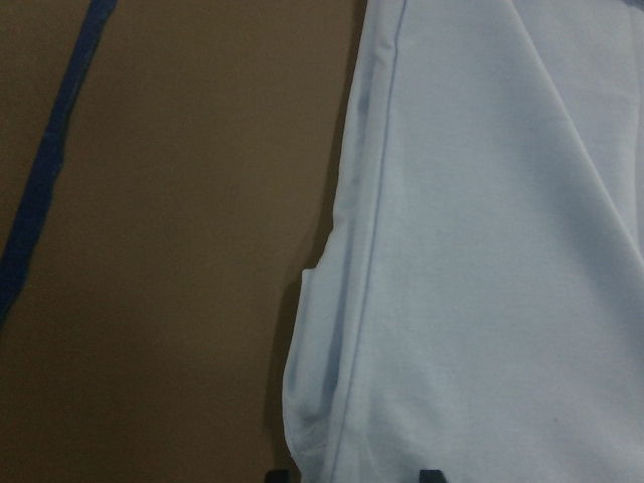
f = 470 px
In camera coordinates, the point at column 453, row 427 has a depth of 18 centimetres.
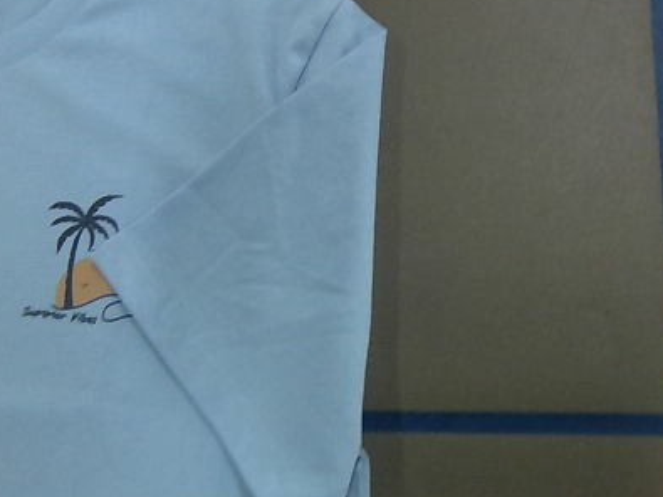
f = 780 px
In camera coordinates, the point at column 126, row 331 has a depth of 39 centimetres.
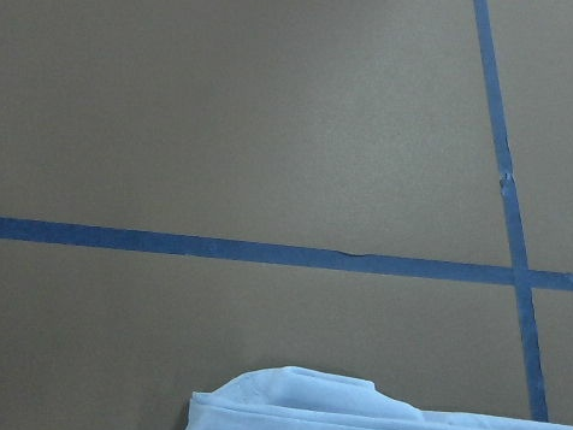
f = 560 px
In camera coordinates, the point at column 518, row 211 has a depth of 32 centimetres.
